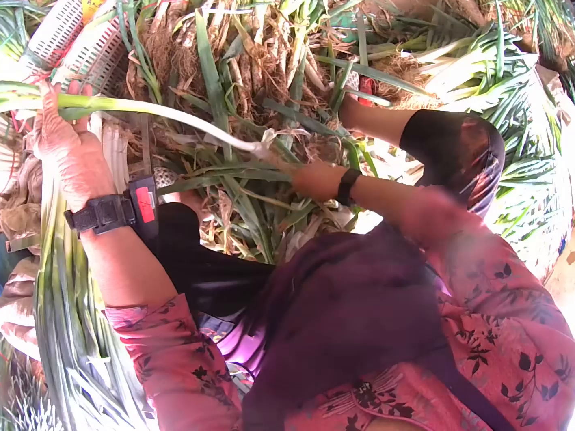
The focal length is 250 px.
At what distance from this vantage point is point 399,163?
693 millimetres

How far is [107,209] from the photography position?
19.8cm

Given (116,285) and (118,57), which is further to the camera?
(118,57)

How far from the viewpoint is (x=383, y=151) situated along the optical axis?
26.61 inches

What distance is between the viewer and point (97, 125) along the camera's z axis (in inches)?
14.80

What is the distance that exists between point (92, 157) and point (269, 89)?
489 millimetres

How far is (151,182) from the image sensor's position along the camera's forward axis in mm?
241

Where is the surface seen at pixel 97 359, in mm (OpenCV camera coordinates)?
(-340, 268, 297)

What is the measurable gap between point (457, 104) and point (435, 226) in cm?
64.5

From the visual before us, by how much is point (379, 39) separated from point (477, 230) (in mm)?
828

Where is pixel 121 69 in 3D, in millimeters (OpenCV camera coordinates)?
(-515, -472, 557)

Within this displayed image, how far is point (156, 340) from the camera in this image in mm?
216

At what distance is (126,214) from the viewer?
8.95 inches

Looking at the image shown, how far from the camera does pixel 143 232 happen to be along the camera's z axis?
0.24 metres

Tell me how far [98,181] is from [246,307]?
258 mm

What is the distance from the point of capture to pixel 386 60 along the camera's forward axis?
0.64 meters

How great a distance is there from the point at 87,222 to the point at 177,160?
0.54 m

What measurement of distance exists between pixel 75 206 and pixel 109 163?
31.8 cm

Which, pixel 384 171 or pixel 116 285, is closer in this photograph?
pixel 116 285

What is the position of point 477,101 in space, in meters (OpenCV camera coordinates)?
(0.702, -0.409, 0.635)
